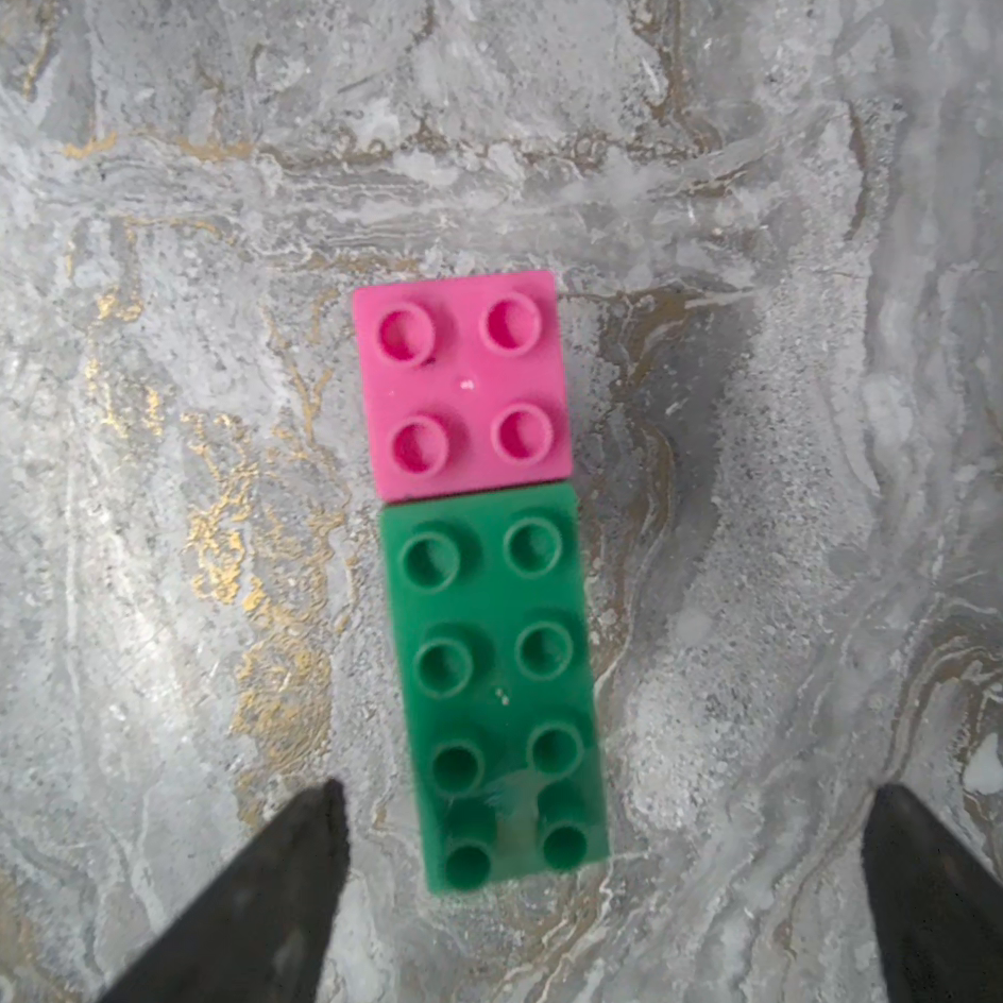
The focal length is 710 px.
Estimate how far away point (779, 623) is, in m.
0.237
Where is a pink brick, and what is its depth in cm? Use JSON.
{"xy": [464, 383], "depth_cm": 11.3}
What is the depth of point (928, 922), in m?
0.079
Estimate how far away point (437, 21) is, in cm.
19.6
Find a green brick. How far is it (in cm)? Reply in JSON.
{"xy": [499, 682], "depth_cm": 11.7}
